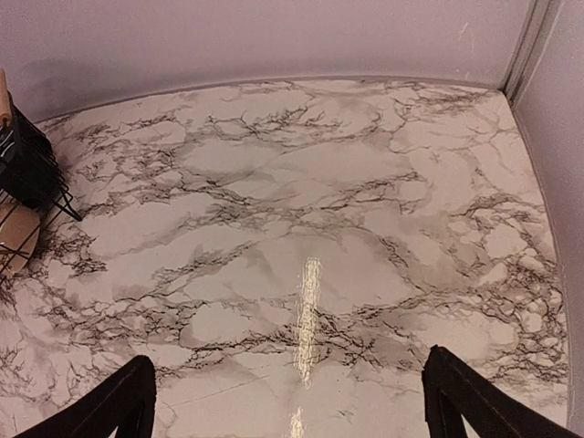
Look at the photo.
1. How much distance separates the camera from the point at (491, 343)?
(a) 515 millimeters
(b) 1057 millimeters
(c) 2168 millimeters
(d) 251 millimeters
d
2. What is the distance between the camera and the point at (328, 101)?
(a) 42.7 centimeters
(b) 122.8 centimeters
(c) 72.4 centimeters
a
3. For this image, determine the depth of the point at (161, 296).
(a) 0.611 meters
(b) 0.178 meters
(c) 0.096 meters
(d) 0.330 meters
d
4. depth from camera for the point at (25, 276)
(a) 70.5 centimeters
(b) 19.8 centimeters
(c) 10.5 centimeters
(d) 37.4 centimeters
d
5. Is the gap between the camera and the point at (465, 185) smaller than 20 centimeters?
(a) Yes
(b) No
b
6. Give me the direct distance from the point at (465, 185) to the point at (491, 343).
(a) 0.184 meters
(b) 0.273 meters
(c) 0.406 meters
a
